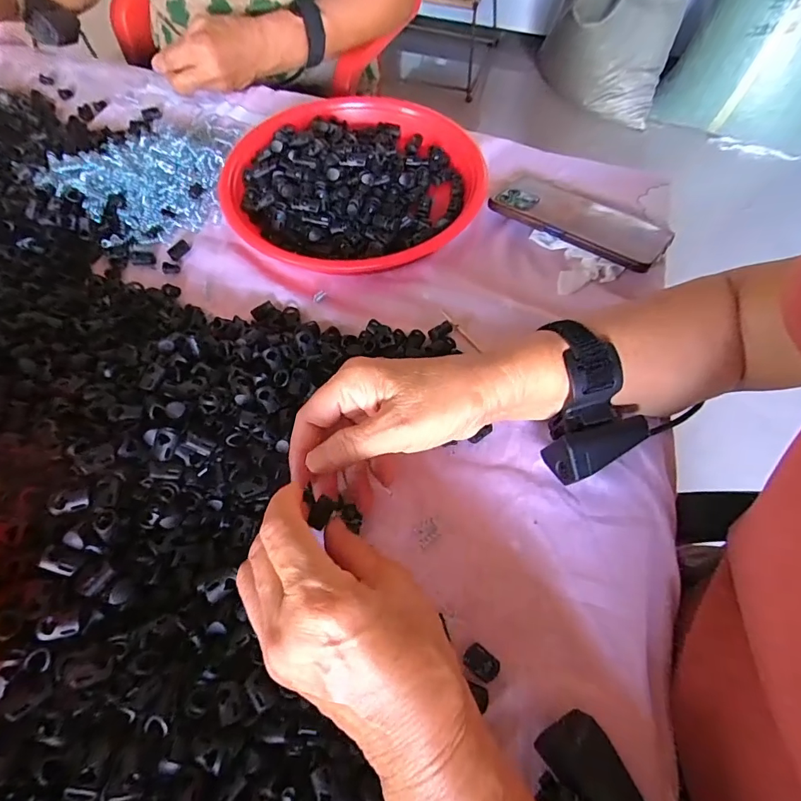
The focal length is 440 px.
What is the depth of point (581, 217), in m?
0.42
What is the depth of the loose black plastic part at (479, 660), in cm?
26.3
